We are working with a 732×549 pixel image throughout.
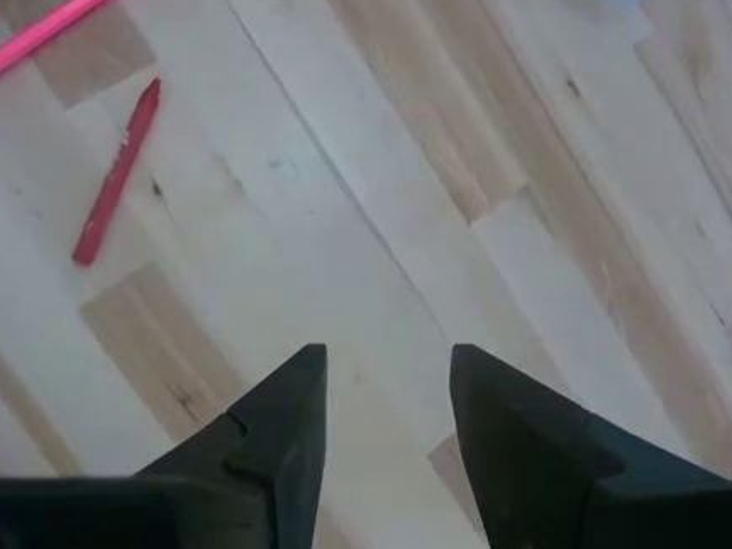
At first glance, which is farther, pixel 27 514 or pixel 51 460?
pixel 51 460

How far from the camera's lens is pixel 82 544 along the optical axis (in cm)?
3.5

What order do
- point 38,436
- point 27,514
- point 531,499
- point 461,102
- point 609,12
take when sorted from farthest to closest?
point 609,12 → point 461,102 → point 38,436 → point 531,499 → point 27,514

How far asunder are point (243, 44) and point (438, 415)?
0.669 ft

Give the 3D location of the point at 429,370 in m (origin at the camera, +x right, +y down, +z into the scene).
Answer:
(0.031, 0.048, 0.278)

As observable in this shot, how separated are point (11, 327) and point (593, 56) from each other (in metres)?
0.332

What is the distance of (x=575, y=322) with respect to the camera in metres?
0.307

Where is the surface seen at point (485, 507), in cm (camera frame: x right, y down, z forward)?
(1.9, 3.8, 8.9)

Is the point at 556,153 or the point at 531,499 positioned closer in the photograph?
the point at 531,499

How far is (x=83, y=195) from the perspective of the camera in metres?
0.230

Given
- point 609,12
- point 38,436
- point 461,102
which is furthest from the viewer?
point 609,12

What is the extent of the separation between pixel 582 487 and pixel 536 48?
298 millimetres

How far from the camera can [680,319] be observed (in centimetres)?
33.1

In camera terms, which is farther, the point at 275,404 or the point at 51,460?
the point at 51,460

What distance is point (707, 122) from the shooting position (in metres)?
0.347

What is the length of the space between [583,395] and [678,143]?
0.540ft

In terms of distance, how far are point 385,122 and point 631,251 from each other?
16.2 centimetres

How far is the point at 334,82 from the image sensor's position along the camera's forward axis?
27.0 cm

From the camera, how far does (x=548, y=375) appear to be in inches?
11.80

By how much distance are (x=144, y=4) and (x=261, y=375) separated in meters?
0.178

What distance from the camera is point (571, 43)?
0.318 m

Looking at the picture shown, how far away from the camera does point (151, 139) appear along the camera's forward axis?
0.240 meters

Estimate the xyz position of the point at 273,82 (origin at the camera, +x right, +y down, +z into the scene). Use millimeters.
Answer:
(-44, -92, 260)
